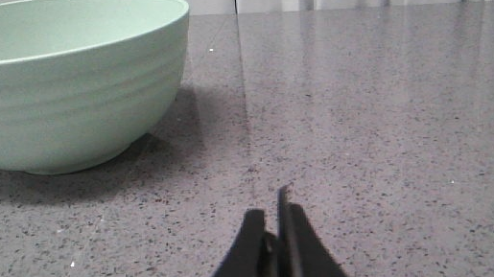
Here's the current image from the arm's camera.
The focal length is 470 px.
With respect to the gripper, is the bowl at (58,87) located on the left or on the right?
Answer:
Left.
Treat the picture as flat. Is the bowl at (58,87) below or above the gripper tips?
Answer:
Above.
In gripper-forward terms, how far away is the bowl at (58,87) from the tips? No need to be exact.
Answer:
Roughly 6 inches.
